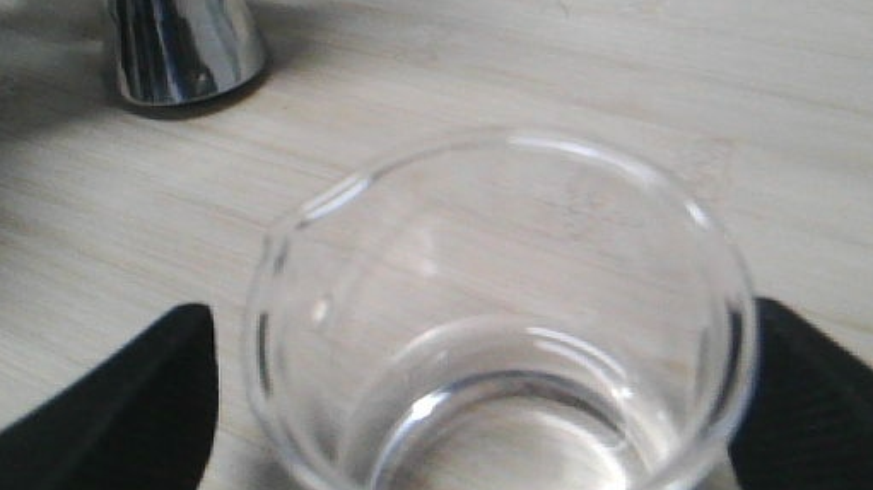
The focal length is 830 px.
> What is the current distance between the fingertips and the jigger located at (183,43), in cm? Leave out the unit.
12.2
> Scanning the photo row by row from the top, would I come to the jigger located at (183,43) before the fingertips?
yes
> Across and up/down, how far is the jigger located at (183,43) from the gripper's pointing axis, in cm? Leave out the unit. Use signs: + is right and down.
[-7.1, -2.0]
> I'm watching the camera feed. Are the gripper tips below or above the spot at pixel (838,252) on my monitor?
below
